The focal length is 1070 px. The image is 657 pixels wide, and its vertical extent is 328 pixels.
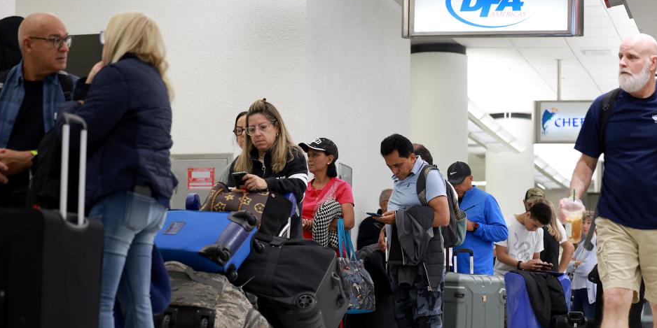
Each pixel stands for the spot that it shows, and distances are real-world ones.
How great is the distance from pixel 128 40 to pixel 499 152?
55.8ft

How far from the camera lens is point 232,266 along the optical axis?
460 centimetres

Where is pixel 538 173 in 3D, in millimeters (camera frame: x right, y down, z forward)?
(5095, 221, 25842)

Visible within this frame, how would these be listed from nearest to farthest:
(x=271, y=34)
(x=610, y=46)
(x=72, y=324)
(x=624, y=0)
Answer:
(x=72, y=324)
(x=271, y=34)
(x=624, y=0)
(x=610, y=46)

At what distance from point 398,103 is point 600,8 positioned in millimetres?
2881

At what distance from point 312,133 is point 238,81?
0.75 metres

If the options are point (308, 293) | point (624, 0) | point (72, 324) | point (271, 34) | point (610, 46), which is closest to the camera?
point (72, 324)

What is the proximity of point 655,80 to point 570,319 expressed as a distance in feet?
10.9

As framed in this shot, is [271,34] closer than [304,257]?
No

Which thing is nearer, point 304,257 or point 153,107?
point 153,107

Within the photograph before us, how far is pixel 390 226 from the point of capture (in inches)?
251

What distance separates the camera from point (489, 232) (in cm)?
744

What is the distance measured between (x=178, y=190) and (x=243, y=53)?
4.10 feet

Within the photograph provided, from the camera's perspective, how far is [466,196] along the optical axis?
7.71m

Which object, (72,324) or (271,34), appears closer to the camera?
(72,324)

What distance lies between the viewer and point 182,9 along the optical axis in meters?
8.90

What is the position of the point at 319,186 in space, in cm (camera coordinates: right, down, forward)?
(-6, 15, 690)

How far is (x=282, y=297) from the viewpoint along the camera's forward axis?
186 inches

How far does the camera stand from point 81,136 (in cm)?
326

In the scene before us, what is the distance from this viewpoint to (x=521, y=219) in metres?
8.52

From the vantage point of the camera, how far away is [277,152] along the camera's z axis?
550 centimetres

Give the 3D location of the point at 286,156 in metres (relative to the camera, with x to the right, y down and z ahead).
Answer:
(-0.22, -0.04, 5.50)

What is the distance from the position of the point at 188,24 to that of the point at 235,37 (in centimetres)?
43
